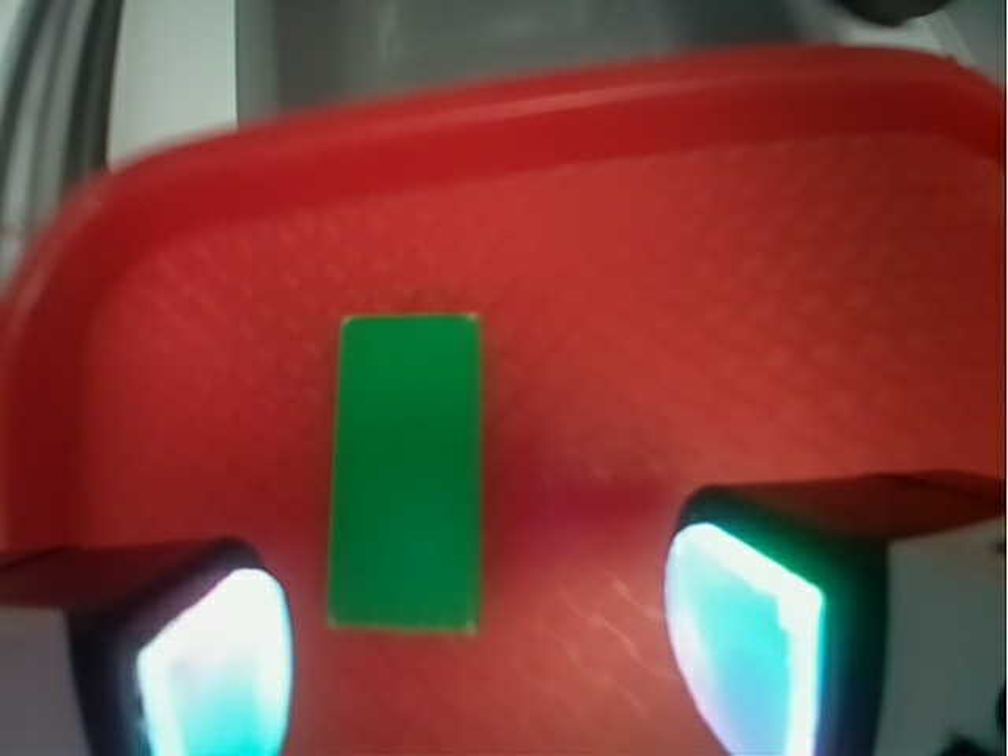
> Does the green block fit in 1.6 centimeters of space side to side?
no
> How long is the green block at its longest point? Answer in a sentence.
The longest measurement of the green block is around 5.8 centimeters.
